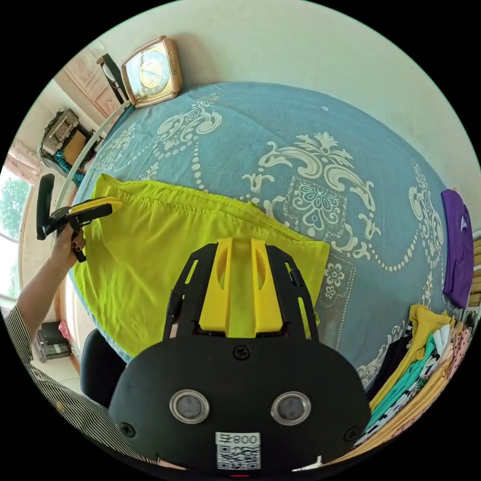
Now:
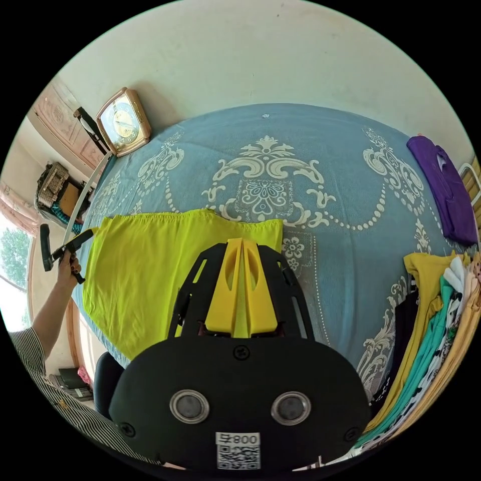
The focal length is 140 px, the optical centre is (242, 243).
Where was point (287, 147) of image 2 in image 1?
[346, 155]
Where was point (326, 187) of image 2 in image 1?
[375, 216]
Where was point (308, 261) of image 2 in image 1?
[344, 291]
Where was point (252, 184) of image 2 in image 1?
[306, 186]
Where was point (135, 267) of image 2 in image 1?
[142, 249]
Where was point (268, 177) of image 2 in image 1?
[324, 183]
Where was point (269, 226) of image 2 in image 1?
[318, 245]
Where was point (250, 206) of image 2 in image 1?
[301, 214]
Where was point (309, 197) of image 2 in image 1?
[359, 223]
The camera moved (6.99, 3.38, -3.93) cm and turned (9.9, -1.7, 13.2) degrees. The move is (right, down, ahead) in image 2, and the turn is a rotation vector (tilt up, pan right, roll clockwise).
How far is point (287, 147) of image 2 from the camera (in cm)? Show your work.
In image 1: (346, 155)
Lens distortion: too large to triangulate
Depth by eye ≈ 26.0 cm
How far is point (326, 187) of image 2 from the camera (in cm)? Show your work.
In image 1: (375, 216)
Lens distortion: too large to triangulate
Depth by eye ≈ 21.4 cm
